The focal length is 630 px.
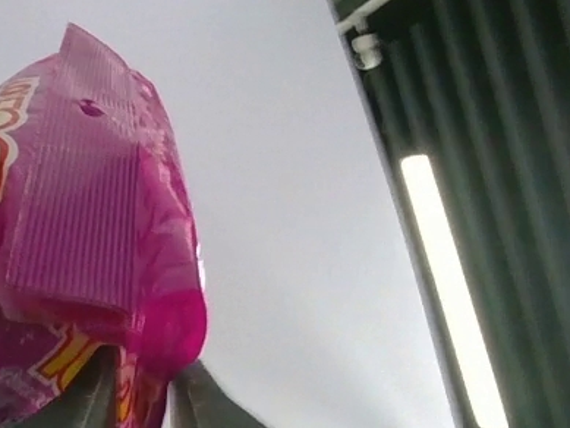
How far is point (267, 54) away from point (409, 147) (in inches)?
77.15

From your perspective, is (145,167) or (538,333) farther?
(538,333)

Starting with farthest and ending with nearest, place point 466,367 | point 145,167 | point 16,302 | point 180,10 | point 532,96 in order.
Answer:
point 466,367
point 532,96
point 180,10
point 145,167
point 16,302

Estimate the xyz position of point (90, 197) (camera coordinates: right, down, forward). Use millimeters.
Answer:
(-46, -4, 145)

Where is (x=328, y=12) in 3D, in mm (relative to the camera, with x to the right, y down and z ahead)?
(57, -291, 976)

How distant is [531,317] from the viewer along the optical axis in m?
2.447

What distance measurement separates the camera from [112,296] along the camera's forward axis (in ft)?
0.435

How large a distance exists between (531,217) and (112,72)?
7.562ft

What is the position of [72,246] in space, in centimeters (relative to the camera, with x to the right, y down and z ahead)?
(-4.8, 0.7, 13.7)

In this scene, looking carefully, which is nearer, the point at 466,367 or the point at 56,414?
the point at 56,414

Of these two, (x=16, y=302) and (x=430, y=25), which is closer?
(x=16, y=302)

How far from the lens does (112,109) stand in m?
0.165

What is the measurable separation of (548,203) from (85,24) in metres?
1.850

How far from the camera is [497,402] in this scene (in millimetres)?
2749

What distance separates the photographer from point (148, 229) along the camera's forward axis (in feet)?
0.468

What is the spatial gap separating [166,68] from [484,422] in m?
2.490

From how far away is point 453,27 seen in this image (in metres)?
2.390

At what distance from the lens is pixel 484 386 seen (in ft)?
9.186

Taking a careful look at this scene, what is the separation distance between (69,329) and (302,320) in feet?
2.590

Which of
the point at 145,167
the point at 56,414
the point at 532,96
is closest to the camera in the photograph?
the point at 56,414

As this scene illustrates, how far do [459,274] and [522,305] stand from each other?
32.3cm

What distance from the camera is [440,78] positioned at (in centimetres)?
254.9

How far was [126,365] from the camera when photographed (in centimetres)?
13.4
